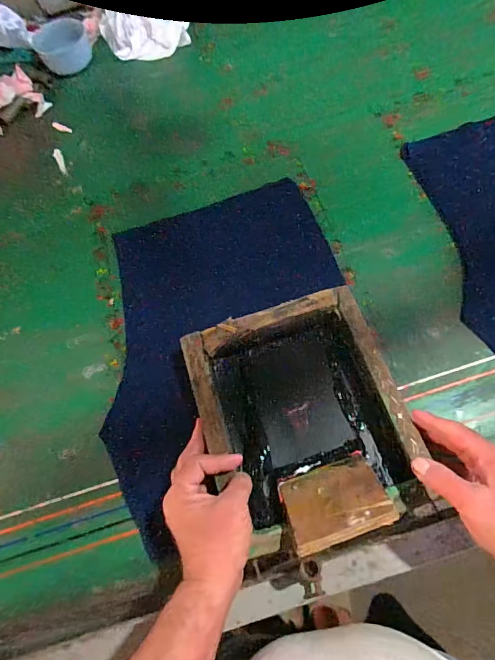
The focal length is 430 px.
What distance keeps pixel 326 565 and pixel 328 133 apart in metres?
0.65

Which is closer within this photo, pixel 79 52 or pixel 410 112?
pixel 410 112

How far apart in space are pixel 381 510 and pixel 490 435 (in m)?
0.19

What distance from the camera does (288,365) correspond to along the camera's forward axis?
0.54 metres

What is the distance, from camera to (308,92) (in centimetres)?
76.2

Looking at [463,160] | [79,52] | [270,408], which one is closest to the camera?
[270,408]

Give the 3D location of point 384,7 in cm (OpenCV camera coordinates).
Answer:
(25.7, -60.3, 79.8)

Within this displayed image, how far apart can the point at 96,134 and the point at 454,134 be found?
2.069ft

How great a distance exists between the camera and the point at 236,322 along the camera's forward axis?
54.2cm

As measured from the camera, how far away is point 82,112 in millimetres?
824

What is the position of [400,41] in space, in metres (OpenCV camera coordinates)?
(0.280, -0.527, 0.778)

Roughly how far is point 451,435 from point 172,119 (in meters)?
0.70

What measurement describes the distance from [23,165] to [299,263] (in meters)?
0.56

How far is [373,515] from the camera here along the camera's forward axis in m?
0.40

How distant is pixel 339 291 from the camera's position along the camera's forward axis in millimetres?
542

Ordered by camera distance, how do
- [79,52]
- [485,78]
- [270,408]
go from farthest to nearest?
[79,52] > [485,78] > [270,408]

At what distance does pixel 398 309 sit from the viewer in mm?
592

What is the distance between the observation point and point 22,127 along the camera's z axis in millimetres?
824

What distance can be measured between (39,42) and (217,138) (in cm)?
43.1

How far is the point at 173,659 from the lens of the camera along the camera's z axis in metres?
0.36

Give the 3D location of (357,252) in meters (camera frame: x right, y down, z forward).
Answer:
(0.165, -0.116, 0.639)

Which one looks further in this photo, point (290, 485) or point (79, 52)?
point (79, 52)
